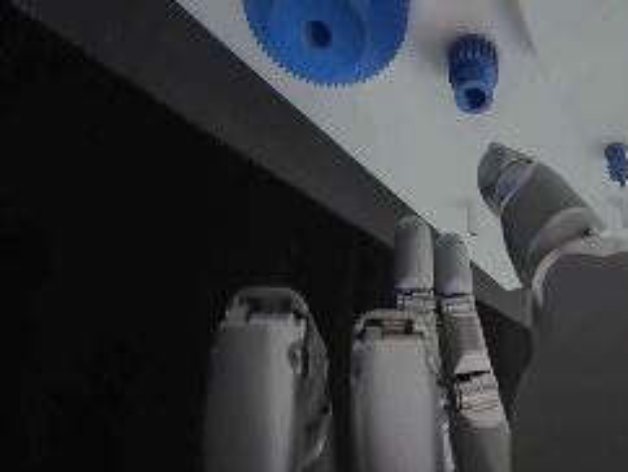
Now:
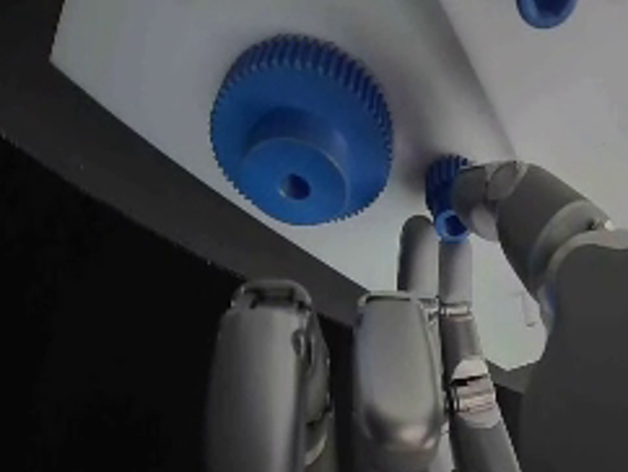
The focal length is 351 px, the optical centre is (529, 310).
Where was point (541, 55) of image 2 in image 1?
out of view
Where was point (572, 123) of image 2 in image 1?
out of view
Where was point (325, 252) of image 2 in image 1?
[340, 134]
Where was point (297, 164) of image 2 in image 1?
[320, 10]
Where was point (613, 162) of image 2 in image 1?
[616, 45]
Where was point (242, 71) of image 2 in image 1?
out of view
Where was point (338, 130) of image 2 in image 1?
out of view
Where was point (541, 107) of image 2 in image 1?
out of view
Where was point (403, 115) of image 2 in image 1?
out of view
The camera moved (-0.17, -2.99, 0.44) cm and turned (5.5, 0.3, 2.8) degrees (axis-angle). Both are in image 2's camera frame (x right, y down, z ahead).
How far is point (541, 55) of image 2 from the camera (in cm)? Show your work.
Same point in image 1: out of view, so can't triangulate
Depth ≈ 8.4 cm
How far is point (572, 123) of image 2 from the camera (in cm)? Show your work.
Same point in image 1: out of view, so can't triangulate
Depth ≈ 10.7 cm
